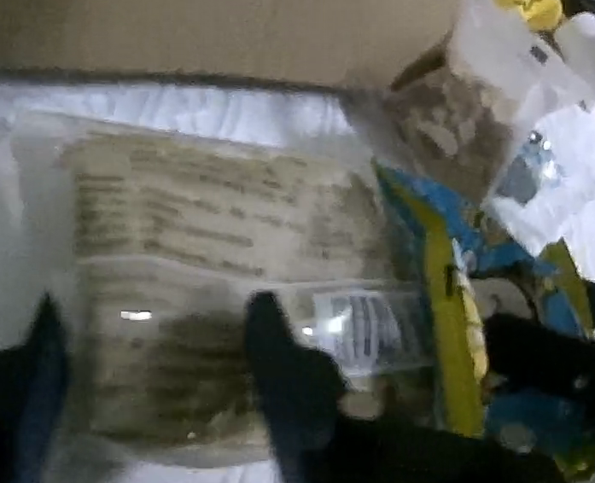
Where along the depth axis is pixel 592,107, counting from the camera? A rough figure will do.
Answer:
That's 39 centimeters.
Where along the depth axis is pixel 155,101, counting from the camera? A rough figure will do.
Answer:
That's 19 centimeters.
Where along the depth axis is pixel 592,309, counting from the camera? A rough figure will do.
Answer:
That's 19 centimeters.
Where along the depth axis is pixel 114,55, counting from the camera? A rough figure will do.
Answer:
That's 15 centimeters.
Where along the depth axis is pixel 67,267, counting from the camera? A rough figure will do.
Answer:
That's 14 centimeters.
Where along the depth axis is pixel 234,348, counting from the camera? A rough figure will do.
Answer:
That's 12 centimeters.
How far from the camera would you say pixel 150,383 is? A rough figure will do.
Answer:
Pixel 150,383 sits about 11 centimeters away.
If you measured straight from pixel 150,383 to pixel 592,107 with a ruler, what would you get? A rough figure will do.
Answer:
Estimated: 42 centimeters.
